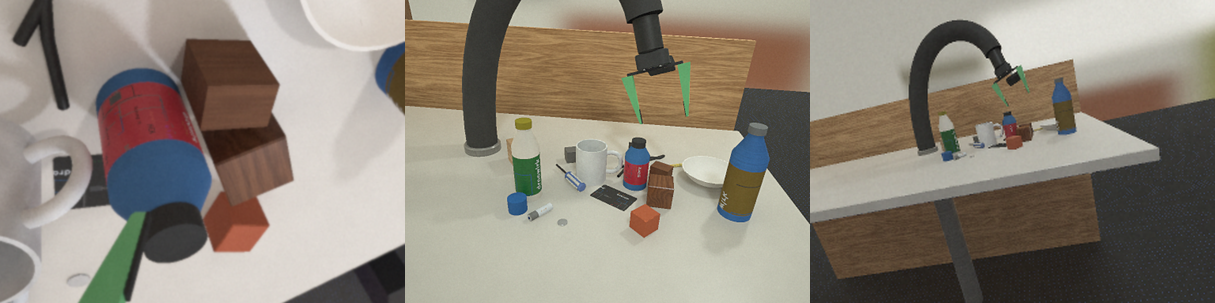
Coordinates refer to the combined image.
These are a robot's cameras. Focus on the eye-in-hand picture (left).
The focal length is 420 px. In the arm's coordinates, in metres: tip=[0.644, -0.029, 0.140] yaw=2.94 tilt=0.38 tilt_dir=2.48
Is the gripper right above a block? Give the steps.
Block: pixel (227, 84)
Where the gripper would land: (188, 21)
Error right in the picture: about 0.008 m
Error up in the picture: about -0.013 m
Picture right, in the arm's axes = (cos(yaw), sin(yaw)) = (cos(2.94), sin(2.94)) = (-0.980, 0.200)
Picture up, in the arm's axes = (-sin(yaw), cos(yaw)) = (-0.200, -0.980)
Move = error right * picture right + error up * picture up = 0.008 * (-0.980, 0.200) + (-0.013) * (-0.200, -0.980) = (-0.005, 0.014) m
Target = tip + move = (0.644, -0.029) + (-0.005, 0.014) = (0.639, -0.015) m
Length of the move = sqrt((-0.005)^2 + 0.014^2) = 0.015 m
Lined up (within 0.02 m)? 0.015 < 0.02, so yes
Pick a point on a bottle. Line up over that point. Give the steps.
Bottle: pixel (154, 160)
Where the gripper would land: (188, 21)
Error right in the picture: about -0.038 m
Error up in the picture: about -0.024 m
Picture right, in the arm's axes = (cos(yaw), sin(yaw)) = (cos(2.94), sin(2.94)) = (-0.980, 0.200)
Picture up, in the arm's axes = (-sin(yaw), cos(yaw)) = (-0.200, -0.980)
Move = error right * picture right + error up * picture up = -0.038 * (-0.980, 0.200) + (-0.024) * (-0.200, -0.980) = (0.042, 0.016) m
Target = tip + move = (0.644, -0.029) + (0.042, 0.016) = (0.686, -0.013) m
Length of the move = sqrt(0.042^2 + 0.016^2) = 0.045 m
Already lined up (within 0.02 m)? 0.045 >= 0.02, so no
